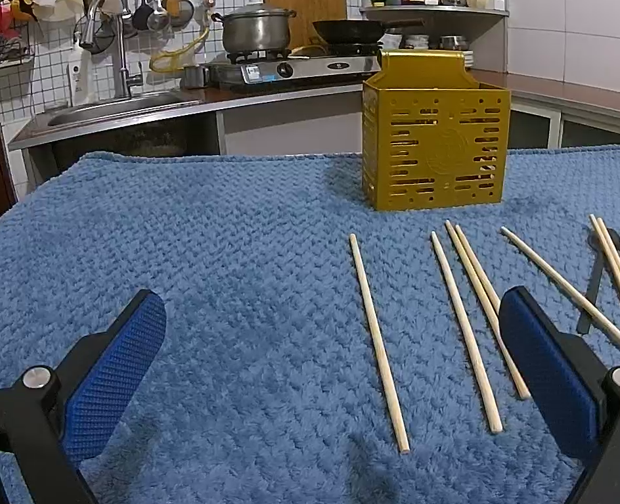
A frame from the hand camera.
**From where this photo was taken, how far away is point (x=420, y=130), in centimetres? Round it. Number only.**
38

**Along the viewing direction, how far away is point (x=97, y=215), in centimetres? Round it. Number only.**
42

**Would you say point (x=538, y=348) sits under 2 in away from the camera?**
No.

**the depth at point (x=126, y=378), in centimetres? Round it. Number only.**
9

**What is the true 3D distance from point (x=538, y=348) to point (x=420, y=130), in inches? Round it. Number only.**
13

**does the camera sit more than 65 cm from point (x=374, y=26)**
Yes.

